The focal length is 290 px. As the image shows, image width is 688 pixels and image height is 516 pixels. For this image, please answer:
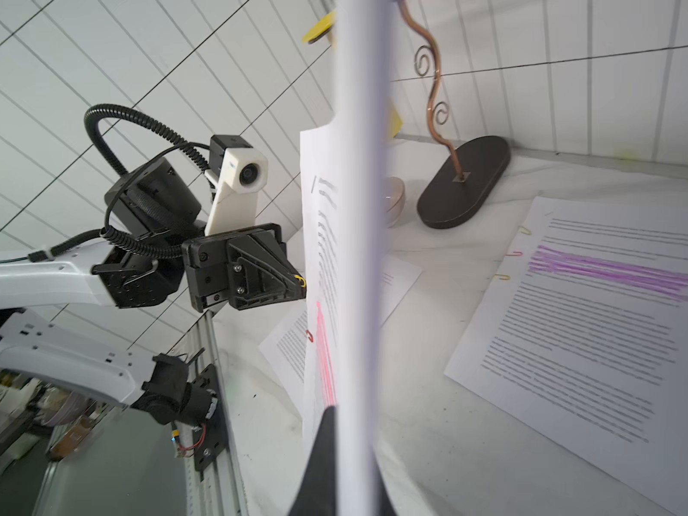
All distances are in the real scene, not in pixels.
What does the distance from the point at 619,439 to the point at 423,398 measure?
187mm

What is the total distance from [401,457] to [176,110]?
74.2cm

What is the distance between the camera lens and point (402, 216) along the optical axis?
61.5 centimetres

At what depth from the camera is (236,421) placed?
522 mm

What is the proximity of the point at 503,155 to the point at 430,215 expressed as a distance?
0.545ft

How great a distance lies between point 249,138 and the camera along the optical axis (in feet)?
2.371

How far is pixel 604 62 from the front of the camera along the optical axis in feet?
1.242

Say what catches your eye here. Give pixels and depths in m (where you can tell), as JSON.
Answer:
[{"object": "purple-highlighted document", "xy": [600, 339], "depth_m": 0.319}, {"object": "red paperclip", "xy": [308, 336]}]

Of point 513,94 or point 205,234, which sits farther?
point 513,94

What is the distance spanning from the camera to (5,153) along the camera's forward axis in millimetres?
525

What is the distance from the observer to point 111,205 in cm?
27.6

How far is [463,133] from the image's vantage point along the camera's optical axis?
2.157 feet

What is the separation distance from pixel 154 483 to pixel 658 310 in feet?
2.627

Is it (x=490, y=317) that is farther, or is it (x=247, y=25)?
(x=247, y=25)

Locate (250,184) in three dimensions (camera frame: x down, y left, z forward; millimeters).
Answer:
(-62, 85, 259)

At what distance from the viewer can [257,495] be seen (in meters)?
0.420

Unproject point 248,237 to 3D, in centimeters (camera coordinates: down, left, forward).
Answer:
(-1.8, 8.9, 26.6)

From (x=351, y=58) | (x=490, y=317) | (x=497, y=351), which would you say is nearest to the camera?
(x=351, y=58)
